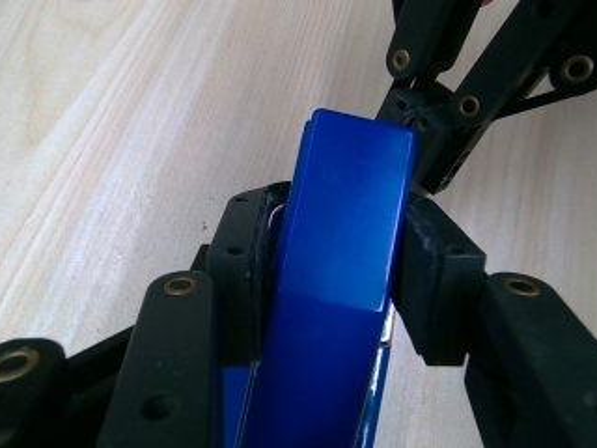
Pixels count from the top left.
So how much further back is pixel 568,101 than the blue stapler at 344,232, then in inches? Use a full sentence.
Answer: How much farther pixel 568,101 is than the blue stapler at 344,232 from the camera: 4.0 inches.
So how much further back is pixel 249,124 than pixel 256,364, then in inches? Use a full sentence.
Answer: How much farther pixel 249,124 is than pixel 256,364 from the camera: 3.4 inches.
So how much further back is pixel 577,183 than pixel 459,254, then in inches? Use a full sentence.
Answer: How much farther pixel 577,183 is than pixel 459,254 from the camera: 3.7 inches.
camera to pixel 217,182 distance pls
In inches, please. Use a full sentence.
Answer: Along the camera's viewing axis, pixel 217,182 is 6.1 inches out.
